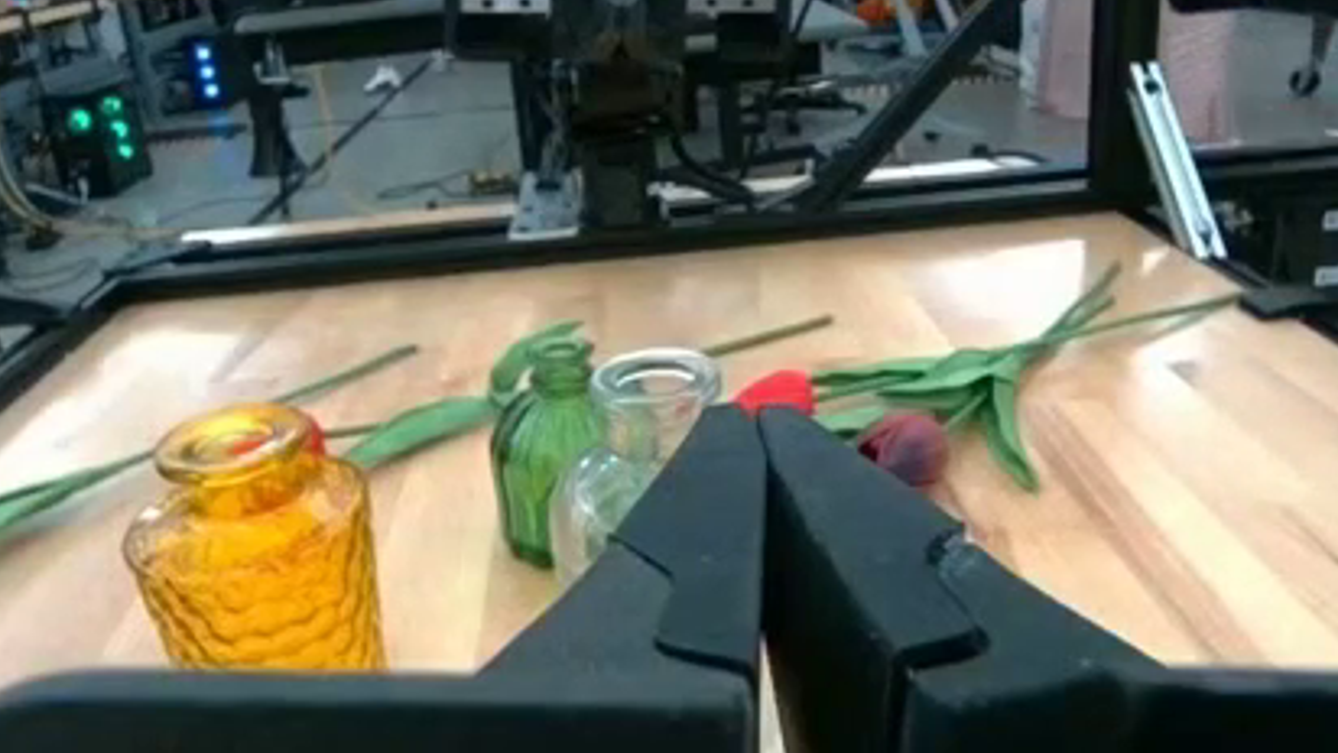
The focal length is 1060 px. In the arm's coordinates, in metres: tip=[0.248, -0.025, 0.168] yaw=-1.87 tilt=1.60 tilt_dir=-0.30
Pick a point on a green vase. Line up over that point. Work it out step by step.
Green vase: pixel (553, 426)
Where the gripper would land: below the image
Error right in the image ≈ -0.062 m
Error up in the image ≈ 0.269 m
Image right, in the arm's axes = (cos(yaw), sin(yaw)) = (cos(-1.87), sin(-1.87)) = (-0.295, -0.956)
Image up, in the arm's axes = (-sin(yaw), cos(yaw)) = (0.956, -0.295)
Move = error right * image right + error up * image up = -0.062 * (-0.295, -0.956) + 0.269 * (0.956, -0.295) = (0.275, -0.020) m
Goal = tip + move = (0.248, -0.025) + (0.275, -0.020) = (0.523, -0.045) m
Length of the move = sqrt(0.275^2 + (-0.020)^2) = 0.276 m
Lined up to begin with (within 0.02 m)? 0.276 >= 0.02, so no
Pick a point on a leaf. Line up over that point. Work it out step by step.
Leaf: pixel (443, 420)
Where the gripper would land: below the image
Error right in the image ≈ -0.132 m
Error up in the image ≈ 0.373 m
Image right, in the arm's axes = (cos(yaw), sin(yaw)) = (cos(-1.87), sin(-1.87)) = (-0.295, -0.956)
Image up, in the arm's axes = (-sin(yaw), cos(yaw)) = (0.956, -0.295)
Move = error right * image right + error up * image up = -0.132 * (-0.295, -0.956) + 0.373 * (0.956, -0.295) = (0.396, 0.016) m
Goal = tip + move = (0.248, -0.025) + (0.396, 0.016) = (0.644, -0.009) m
Length of the move = sqrt(0.396^2 + 0.016^2) = 0.396 m
Lined up to begin with (within 0.02 m)? 0.396 >= 0.02, so no
